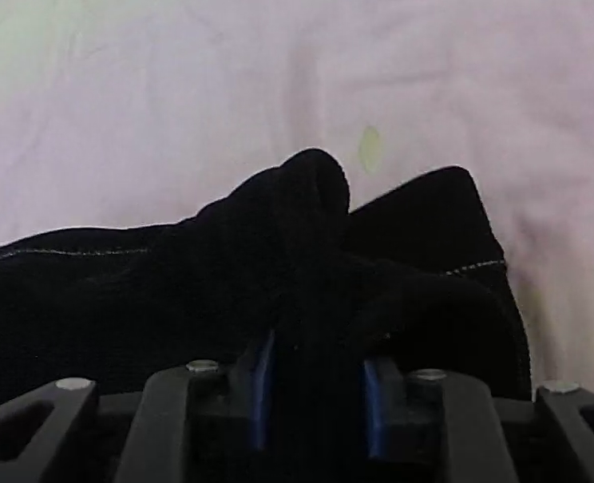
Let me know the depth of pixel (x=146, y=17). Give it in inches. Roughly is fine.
approx. 15in
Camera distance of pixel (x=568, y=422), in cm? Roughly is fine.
approx. 8cm
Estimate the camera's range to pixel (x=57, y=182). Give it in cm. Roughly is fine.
approx. 37cm
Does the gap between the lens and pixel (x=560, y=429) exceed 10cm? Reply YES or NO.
NO
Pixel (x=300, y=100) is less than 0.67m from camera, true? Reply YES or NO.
YES
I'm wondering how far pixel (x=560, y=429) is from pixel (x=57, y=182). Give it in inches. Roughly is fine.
approx. 14in
